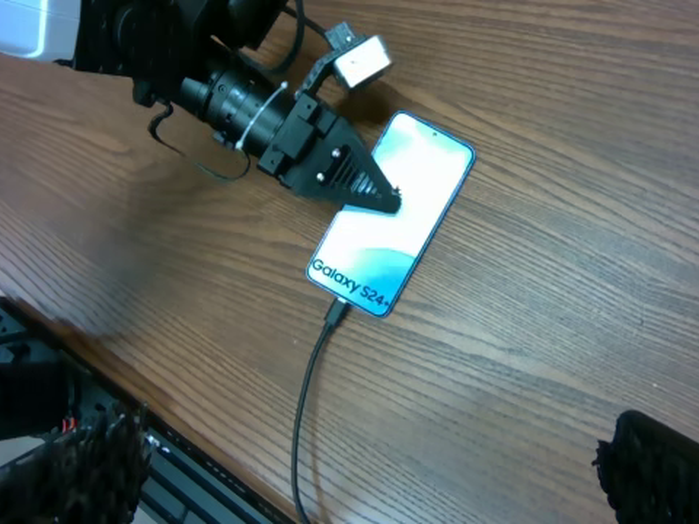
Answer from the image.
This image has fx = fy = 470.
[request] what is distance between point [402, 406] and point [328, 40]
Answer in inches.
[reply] 11.5 in
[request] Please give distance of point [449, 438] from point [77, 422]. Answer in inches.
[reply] 12.9 in or so.
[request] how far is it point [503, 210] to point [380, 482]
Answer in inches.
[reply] That's roughly 9.3 in.
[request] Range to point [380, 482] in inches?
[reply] Its depth is about 14.5 in.
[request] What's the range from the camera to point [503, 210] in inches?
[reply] Estimated at 14.7 in.
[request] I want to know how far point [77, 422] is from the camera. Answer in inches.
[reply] 17.3 in or so.
